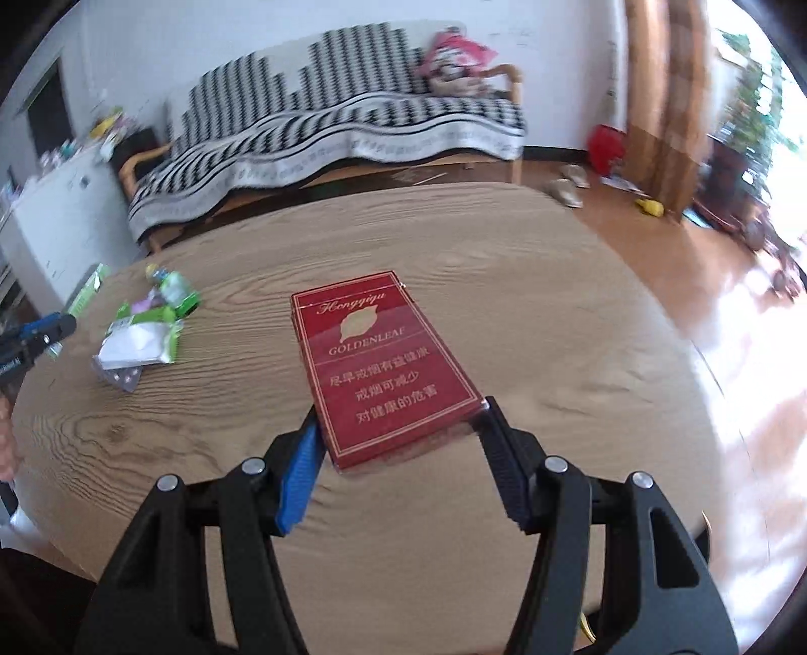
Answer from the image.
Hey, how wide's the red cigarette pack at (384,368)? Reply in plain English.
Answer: It's about 2.1 inches across.
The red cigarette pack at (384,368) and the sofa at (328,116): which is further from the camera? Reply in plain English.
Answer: That's the sofa.
